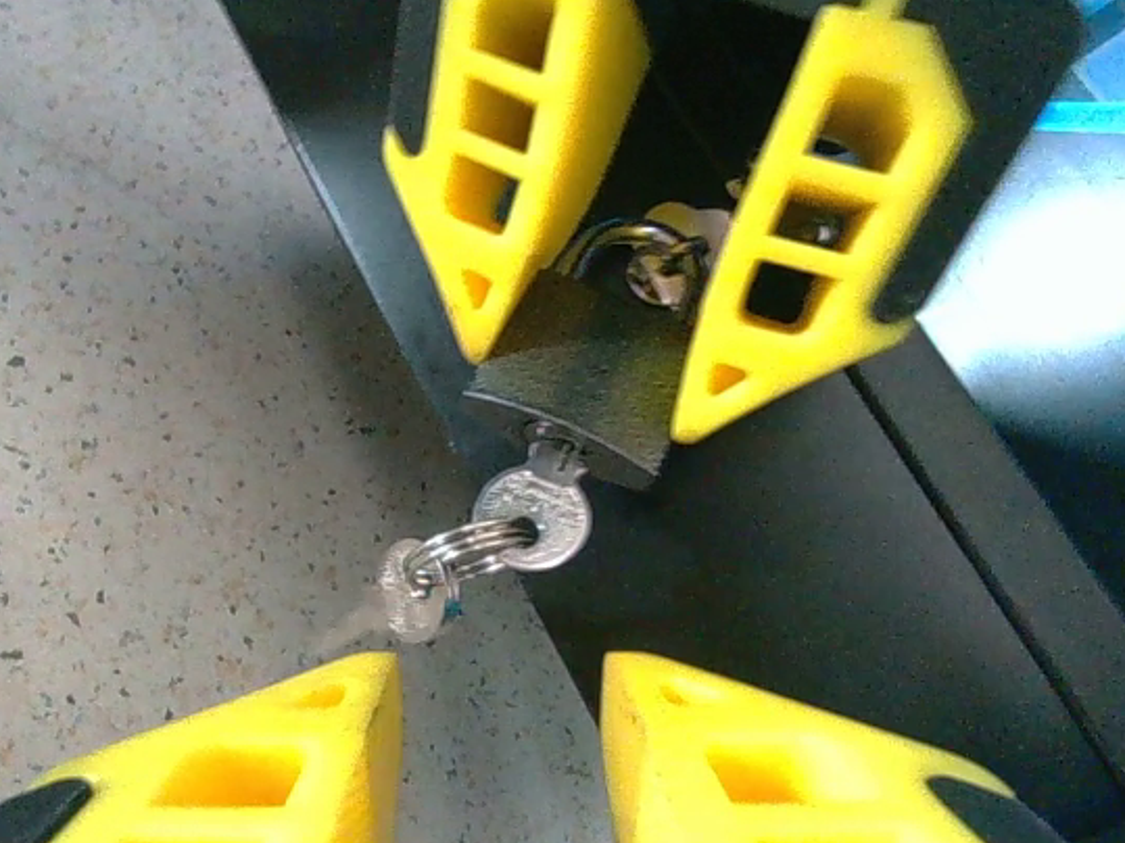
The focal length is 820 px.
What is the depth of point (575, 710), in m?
0.270
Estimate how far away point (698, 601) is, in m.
0.157
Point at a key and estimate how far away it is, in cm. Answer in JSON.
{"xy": [539, 491], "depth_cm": 12.7}
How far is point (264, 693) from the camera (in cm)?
8.1
